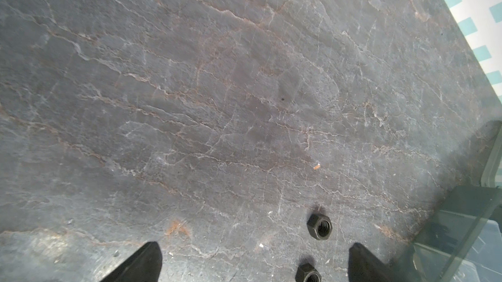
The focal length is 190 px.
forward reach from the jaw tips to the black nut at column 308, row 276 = 4.3 cm
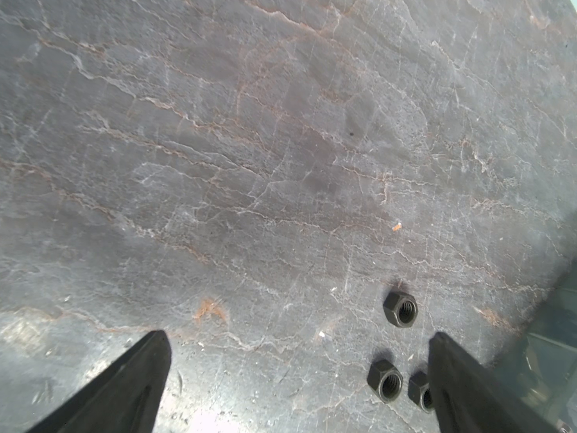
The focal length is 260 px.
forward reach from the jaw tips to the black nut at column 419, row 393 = 4.7 cm
